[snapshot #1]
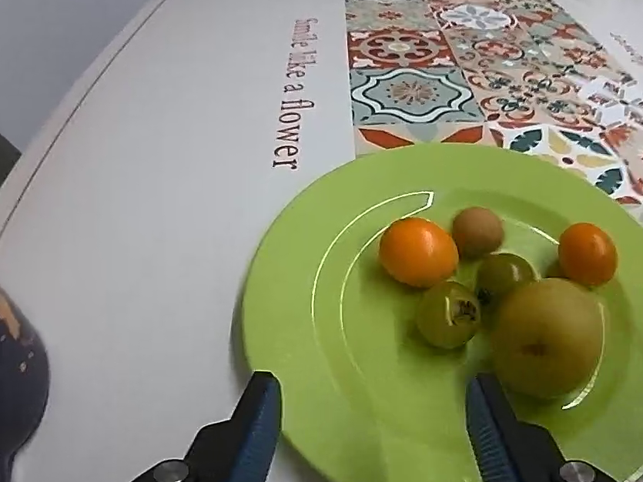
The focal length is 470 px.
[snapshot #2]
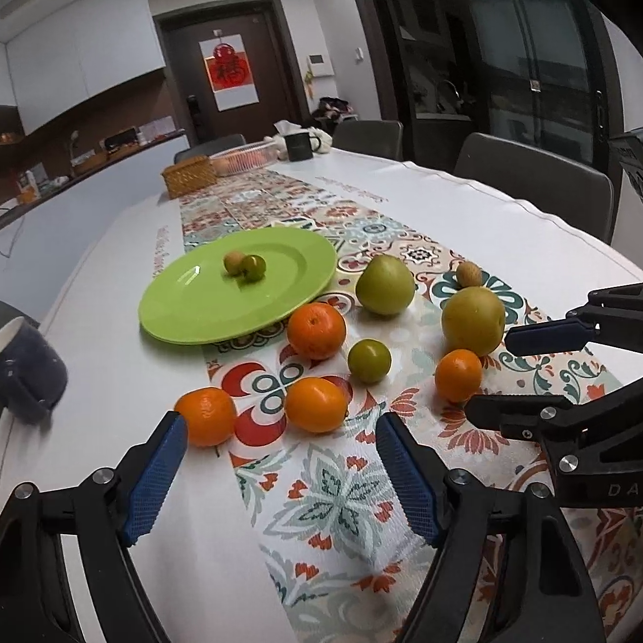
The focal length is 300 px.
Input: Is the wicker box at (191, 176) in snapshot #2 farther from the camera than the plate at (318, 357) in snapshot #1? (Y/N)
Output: Y
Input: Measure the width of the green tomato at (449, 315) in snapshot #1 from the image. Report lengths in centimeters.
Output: 3.0
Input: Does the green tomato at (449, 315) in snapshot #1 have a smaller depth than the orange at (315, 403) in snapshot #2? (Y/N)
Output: N
